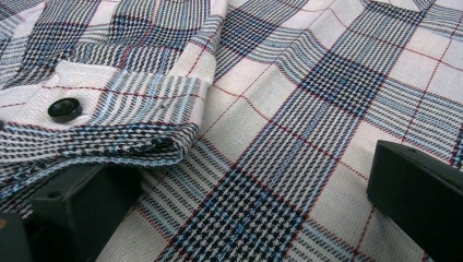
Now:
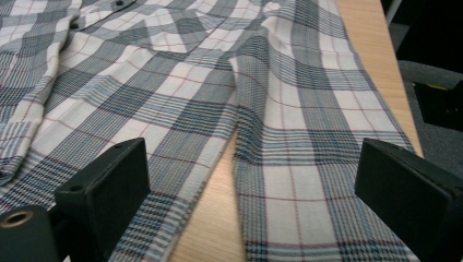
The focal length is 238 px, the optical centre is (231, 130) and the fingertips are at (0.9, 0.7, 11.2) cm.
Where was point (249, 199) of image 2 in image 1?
out of view
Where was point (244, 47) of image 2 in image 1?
out of view
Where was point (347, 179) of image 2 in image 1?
out of view
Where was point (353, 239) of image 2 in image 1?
out of view
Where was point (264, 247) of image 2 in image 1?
out of view
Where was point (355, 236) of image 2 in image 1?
out of view
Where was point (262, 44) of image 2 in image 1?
out of view
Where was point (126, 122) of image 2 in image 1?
[357, 127]
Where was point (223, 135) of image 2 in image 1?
out of view
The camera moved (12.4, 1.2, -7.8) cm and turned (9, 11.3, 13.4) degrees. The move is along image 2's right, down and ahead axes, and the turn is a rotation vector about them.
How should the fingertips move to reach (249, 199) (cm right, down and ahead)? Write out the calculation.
In image 1: out of view, so can't triangulate
Depth ≈ 15.2 cm
Right of the camera = (x - centre x) * depth / focal length = (249 - 231) * 15.2 / 238 = 1.1 cm
Down from the camera = (y - centre y) * depth / focal length = (199 - 130) * 15.2 / 238 = 4.4 cm
From the fingertips = (right, down, depth) - fingertips = (1.1, 4.4, 15.2) - (0.9, 0.7, 11.2) = (0.2, 3.7, 4.0) cm
Between the fingers? no
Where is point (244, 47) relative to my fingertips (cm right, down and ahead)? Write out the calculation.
In image 1: out of view, so can't triangulate
Depth ≈ 21.7 cm
Right of the camera = (x - centre x) * depth / focal length = (244 - 231) * 21.7 / 238 = 1.2 cm
Down from the camera = (y - centre y) * depth / focal length = (47 - 130) * 21.7 / 238 = -7.6 cm
From the fingertips = (right, down, depth) - fingertips = (1.2, -7.6, 21.7) - (0.9, 0.7, 11.2) = (0.3, -8.3, 10.5) cm
Between the fingers? no
